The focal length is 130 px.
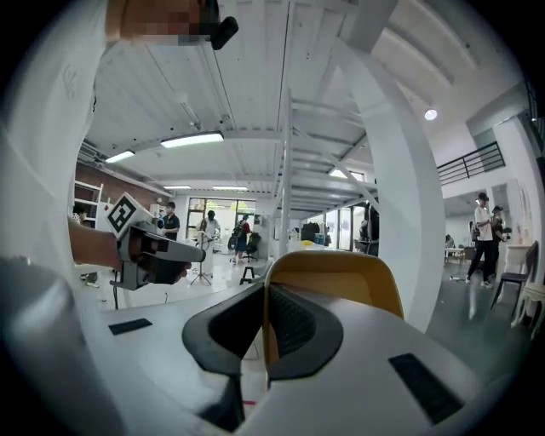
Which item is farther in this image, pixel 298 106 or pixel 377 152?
pixel 298 106

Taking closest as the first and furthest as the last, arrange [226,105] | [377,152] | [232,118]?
[377,152]
[226,105]
[232,118]

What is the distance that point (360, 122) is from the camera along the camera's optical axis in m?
0.63

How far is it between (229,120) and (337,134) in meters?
1.74

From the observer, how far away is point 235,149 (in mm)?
2465

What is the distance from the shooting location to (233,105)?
1.42 meters

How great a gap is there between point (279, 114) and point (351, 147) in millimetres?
1300

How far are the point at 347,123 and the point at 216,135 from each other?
1714 millimetres

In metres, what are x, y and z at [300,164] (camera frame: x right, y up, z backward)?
(0.294, 0.550, -1.278)

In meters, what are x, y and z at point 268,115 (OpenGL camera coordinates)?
(-0.053, 1.523, -1.627)

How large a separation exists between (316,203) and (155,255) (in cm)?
118.5

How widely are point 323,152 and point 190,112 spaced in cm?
213.4

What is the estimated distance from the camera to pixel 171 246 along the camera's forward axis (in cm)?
15.7

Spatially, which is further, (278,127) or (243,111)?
(278,127)

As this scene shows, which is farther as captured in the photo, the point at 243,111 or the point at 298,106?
the point at 243,111

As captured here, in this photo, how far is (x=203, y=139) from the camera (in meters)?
1.66

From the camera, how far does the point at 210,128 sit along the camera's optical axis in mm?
1827

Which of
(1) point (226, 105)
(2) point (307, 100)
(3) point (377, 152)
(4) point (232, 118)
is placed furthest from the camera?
(4) point (232, 118)

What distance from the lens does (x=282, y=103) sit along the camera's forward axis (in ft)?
4.58

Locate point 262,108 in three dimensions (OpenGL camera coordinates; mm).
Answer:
(-134, 1542, -1502)

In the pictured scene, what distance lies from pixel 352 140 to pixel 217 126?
2063mm

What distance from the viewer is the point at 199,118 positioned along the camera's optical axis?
1592 millimetres

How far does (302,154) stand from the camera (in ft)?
3.59
